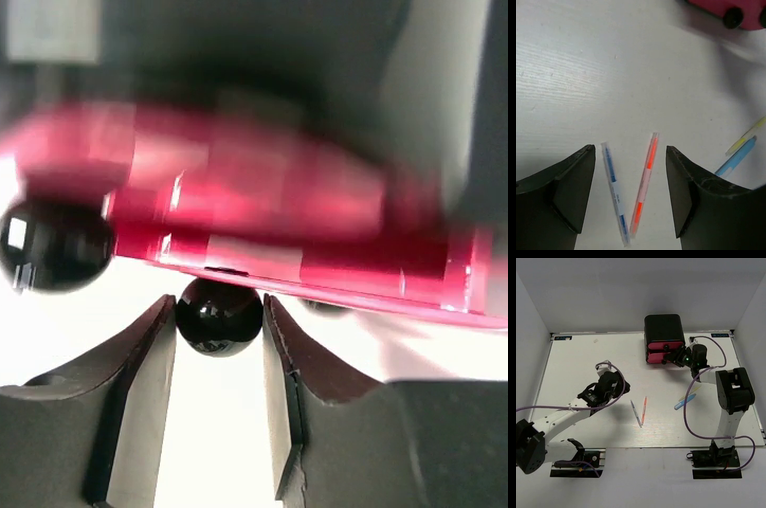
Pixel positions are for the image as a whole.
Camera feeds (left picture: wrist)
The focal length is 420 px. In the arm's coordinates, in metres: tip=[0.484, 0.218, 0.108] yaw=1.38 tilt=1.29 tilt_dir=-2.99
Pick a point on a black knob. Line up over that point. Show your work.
Black knob: at (218, 318)
Spot straight below the gripper: (220, 306)
Gap right in the image ≈ 0.011 m
Gap up in the image ≈ -0.006 m
Image right, in the arm's axes = (cos(yaw), sin(yaw)) = (cos(1.38), sin(1.38)) = (0.190, 0.982)
Image up, in the arm's axes = (-sin(yaw), cos(yaw)) = (-0.982, 0.190)
Move = gap right × image right + gap up × image up = 0.011 × (0.190, 0.982) + (-0.006) × (-0.982, 0.190) = (0.008, 0.010) m
Target = tip + move = (0.484, 0.218) + (0.008, 0.010) = (0.492, 0.228) m
Length of the move = √(0.008² + 0.010²) = 0.013 m
Lined up before the move (within 0.02 m)? 0.013 < 0.02, so yes
